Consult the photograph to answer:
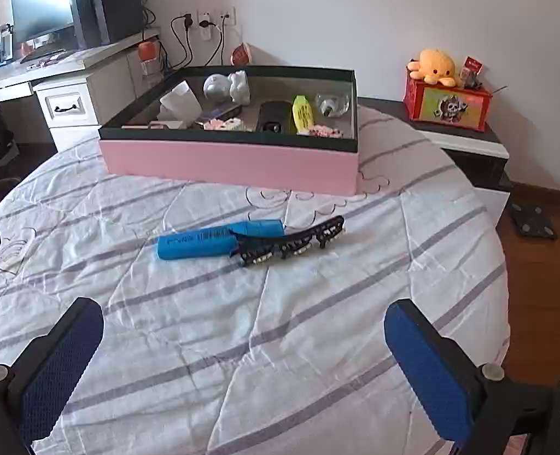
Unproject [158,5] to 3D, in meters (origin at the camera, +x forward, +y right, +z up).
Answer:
(1.209, -0.524, 1.004)

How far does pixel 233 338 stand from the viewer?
0.208 m

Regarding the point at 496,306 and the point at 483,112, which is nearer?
the point at 496,306

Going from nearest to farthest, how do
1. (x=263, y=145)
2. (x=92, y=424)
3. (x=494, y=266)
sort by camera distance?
(x=92, y=424) → (x=494, y=266) → (x=263, y=145)

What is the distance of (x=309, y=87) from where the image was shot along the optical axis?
48.0cm

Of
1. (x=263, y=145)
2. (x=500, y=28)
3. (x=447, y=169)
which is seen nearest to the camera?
(x=263, y=145)

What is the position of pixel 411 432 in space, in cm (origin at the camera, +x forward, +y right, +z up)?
(15.5, 7.7, -11.6)

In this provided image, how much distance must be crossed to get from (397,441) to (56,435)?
7.83 inches

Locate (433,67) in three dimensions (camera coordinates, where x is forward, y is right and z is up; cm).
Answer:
(104.4, 57.9, 56.7)

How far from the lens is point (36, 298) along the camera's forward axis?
220mm

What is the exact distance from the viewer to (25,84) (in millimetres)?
951

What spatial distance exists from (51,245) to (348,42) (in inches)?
52.48

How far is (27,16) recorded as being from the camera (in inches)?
43.65

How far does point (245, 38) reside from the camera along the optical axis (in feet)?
4.196

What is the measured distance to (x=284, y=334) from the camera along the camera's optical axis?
0.688 ft

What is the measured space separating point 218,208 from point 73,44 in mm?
1436

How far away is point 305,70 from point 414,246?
1.079 ft

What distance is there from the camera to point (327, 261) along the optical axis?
0.842 ft

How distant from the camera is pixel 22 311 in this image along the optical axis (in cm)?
20.7

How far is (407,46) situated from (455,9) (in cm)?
28.2

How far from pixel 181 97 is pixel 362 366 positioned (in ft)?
1.230

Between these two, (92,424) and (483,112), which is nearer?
(92,424)

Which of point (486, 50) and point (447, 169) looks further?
point (486, 50)
